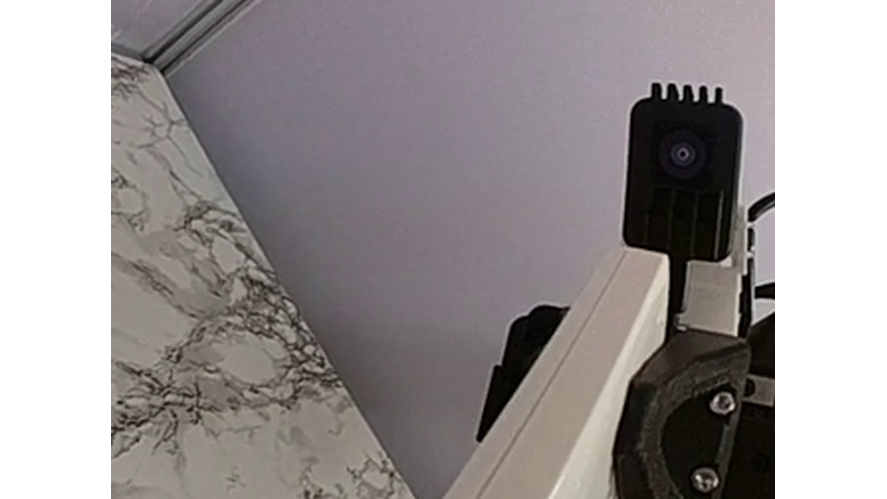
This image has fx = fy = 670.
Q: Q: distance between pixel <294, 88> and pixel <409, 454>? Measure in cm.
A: 43.6
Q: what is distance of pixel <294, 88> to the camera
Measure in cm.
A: 74.6
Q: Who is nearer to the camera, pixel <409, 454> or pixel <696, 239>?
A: pixel <696, 239>
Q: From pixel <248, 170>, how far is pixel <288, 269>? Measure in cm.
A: 12.7
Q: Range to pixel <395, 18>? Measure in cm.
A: 72.1
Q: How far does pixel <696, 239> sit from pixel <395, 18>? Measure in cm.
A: 59.5
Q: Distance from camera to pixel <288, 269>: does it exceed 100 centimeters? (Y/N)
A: N
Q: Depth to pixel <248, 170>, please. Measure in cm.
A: 75.7
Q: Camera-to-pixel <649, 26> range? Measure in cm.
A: 66.8
